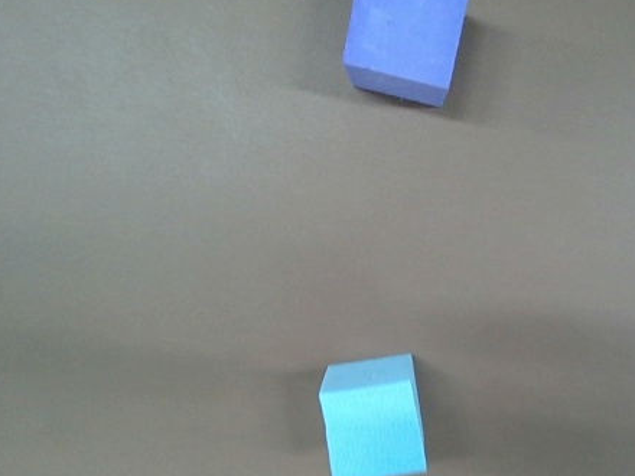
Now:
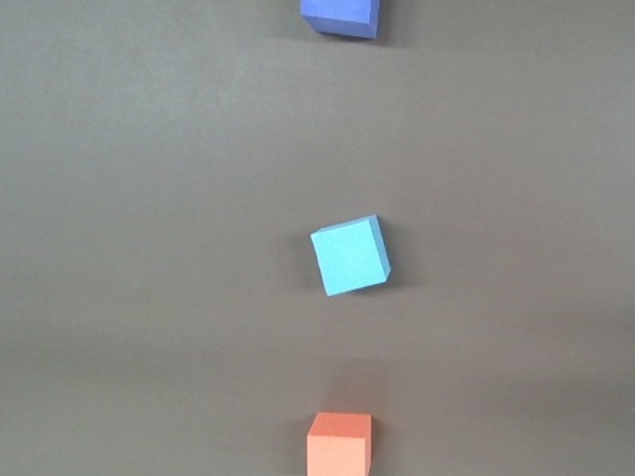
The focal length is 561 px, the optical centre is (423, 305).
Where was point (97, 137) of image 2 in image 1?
[0, 202]
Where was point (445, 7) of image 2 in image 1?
[544, 76]
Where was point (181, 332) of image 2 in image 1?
out of view
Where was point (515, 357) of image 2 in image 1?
out of view
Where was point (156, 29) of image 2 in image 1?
[112, 54]
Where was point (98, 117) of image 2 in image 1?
[6, 172]
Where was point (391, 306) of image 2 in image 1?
out of view
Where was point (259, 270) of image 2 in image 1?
[229, 415]
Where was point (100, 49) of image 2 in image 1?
[19, 73]
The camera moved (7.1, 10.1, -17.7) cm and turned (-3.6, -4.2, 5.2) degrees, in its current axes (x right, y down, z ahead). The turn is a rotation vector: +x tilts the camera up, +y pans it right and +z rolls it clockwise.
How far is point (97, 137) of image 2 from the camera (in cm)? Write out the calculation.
In image 1: (0, 202)
Lens distortion: small
Corrected for the turn = (0, 202) rotated by (3.6, 4.2, -5.2) degrees = (48, 207)
Parallax in y = 207 - 137 = 70 px
Pixels from centre = 207 - 305 = -98 px
Depth = (focal length * move down - pixels from centre * move ahead) / parallax = (561 * 10.1 - (-98) * (-17.7)) / 70 = (5666.1 - 1734.6) / 70 = 3931.5 / 70 = 56.2 cm
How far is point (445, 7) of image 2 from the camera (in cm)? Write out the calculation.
In image 1: (544, 76)
Lens distortion: small
Corrected for the turn = (544, 76) rotated by (3.6, 4.2, -5.2) degrees = (568, 17)
Parallax in x = 568 - 445 = 123 px
Pixels from centre = 568 - 423 = 145 px
Depth = (focal length * move right - pixels from centre * move ahead) / parallax = (561 * 7.1 - 145 * (-17.7)) / 123 = (3983.1 - (-2566.5)) / 123 = 6549.6 / 123 = 53.2 cm
